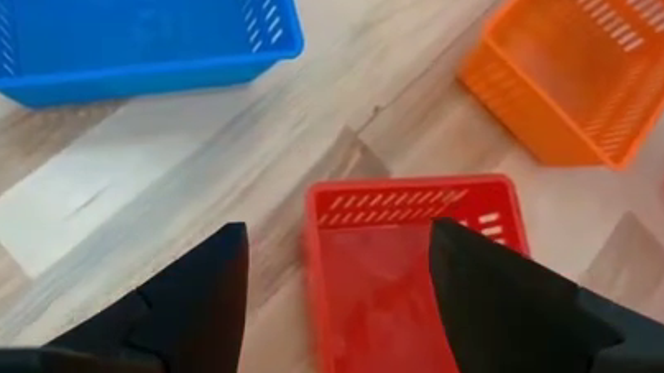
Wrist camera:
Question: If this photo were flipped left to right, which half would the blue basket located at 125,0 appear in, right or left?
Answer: Right.

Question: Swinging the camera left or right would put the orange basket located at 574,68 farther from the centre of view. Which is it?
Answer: Left.

